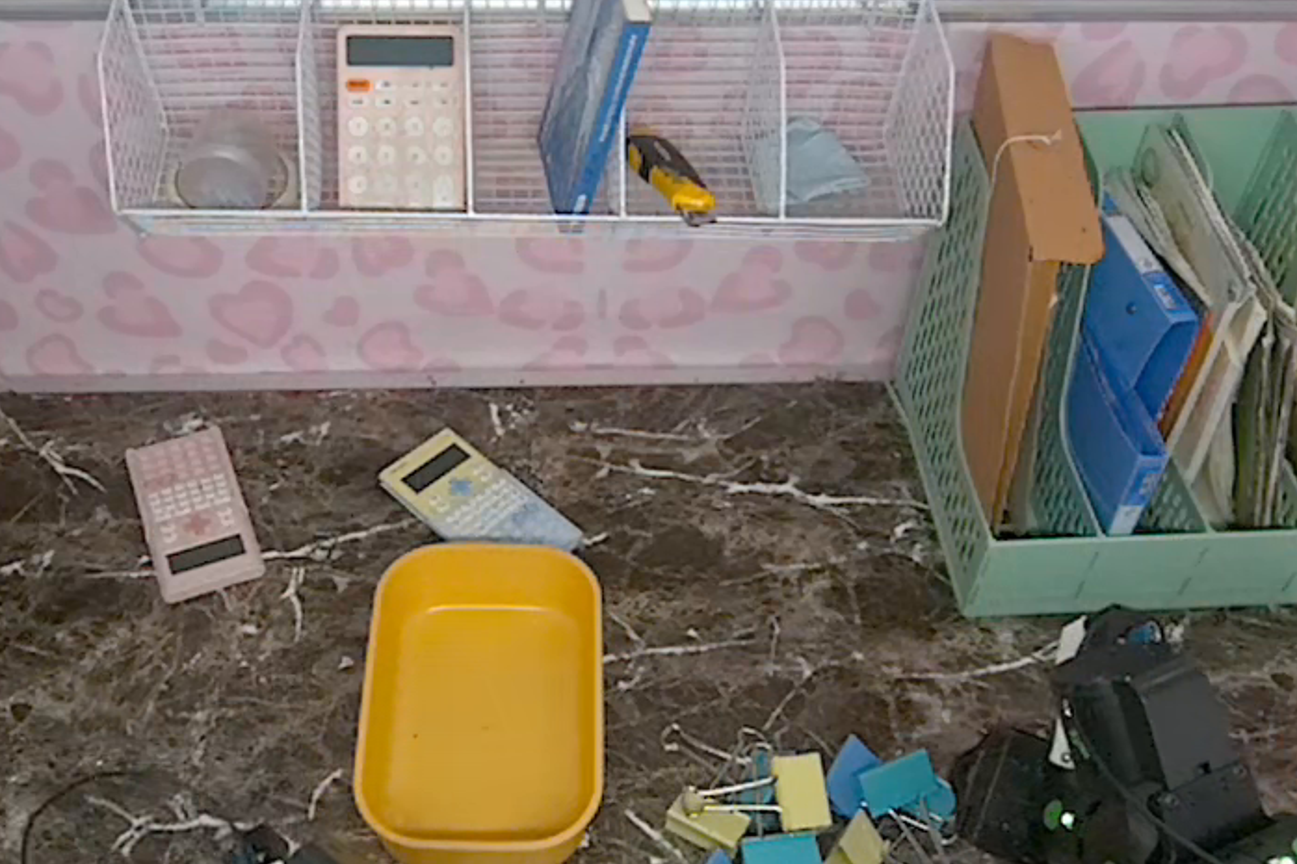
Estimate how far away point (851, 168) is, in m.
1.03
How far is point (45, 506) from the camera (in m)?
1.16
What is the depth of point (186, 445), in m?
1.18
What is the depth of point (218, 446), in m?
1.18
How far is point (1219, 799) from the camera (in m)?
0.61
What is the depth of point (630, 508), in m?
1.14
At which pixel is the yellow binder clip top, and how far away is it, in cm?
(803, 786), 94.6 cm
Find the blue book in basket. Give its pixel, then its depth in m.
(597, 71), 0.891 m
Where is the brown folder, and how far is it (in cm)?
(1032, 212), 85.5 cm
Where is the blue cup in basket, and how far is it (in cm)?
(801, 164), 103.4 cm
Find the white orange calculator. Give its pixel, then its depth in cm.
(400, 129), 96.3 cm
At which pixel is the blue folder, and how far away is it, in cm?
(1136, 333), 98.4 cm
